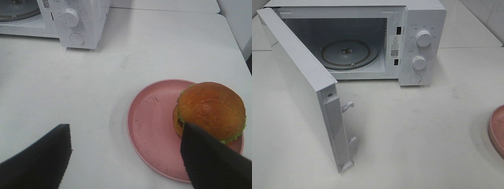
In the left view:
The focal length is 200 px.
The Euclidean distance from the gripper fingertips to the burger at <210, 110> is 18.8 cm.
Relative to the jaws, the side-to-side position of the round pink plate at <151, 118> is 5.8 cm right.
